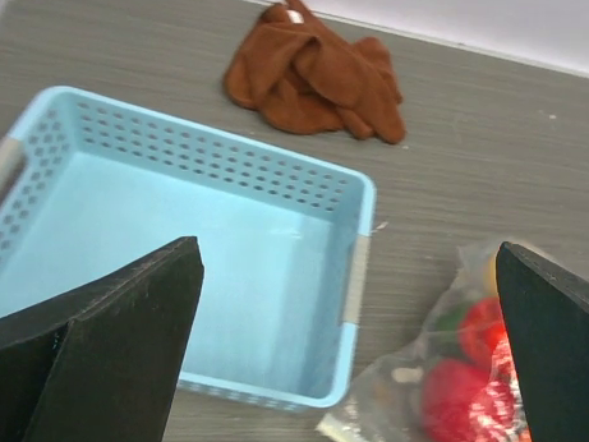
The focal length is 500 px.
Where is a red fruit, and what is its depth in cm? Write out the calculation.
Pixel: (466, 406)
Opposite edges: (424, 390), (509, 433)
Size in the image = √((509 − 424)² + (433 − 390)²) = 95 px
True size ≈ 7.6 cm
Distance from the camera = focal length × true size / size in the image = 500 × 7.6 / 95 = 40.0 cm
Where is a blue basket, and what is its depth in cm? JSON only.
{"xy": [101, 178], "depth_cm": 47.1}
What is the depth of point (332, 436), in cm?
37.8
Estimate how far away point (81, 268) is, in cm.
42.4
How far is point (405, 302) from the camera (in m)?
0.500
